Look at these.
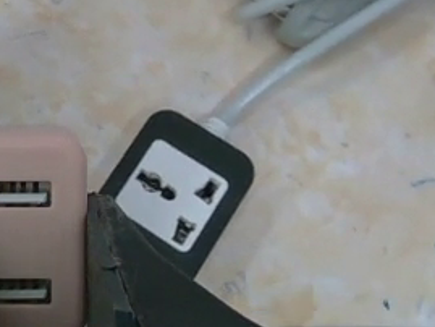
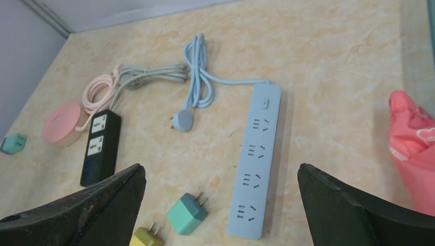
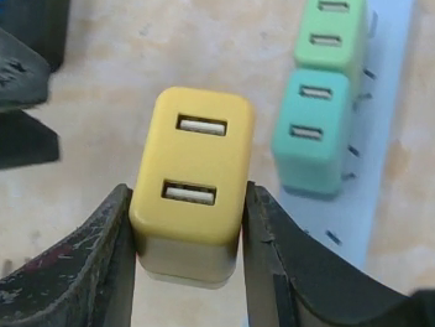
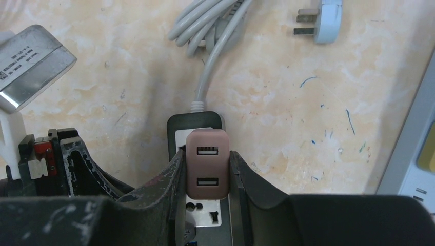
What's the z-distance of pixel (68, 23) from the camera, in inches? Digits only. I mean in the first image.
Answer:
12.7
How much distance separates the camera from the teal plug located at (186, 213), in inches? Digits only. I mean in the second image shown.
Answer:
14.1
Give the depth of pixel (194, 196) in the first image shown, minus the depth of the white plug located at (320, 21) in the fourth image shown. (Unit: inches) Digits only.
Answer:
3.7
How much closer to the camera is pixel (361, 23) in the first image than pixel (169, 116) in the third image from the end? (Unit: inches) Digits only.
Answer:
7.2
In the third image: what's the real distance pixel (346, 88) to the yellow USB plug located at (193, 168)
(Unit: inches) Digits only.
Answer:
4.2
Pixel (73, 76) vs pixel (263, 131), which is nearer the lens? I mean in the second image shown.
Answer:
pixel (263, 131)
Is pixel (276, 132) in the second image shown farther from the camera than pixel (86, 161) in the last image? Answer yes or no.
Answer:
yes
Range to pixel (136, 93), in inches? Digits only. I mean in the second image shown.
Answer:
23.1
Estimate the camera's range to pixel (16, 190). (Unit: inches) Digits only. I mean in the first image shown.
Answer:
4.8
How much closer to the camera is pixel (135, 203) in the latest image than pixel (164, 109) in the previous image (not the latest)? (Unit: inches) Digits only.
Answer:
2.5
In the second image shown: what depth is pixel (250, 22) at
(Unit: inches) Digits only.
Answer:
21.6
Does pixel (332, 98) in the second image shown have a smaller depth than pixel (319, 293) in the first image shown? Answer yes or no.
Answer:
no
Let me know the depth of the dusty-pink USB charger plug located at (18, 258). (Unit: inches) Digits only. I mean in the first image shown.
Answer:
4.8
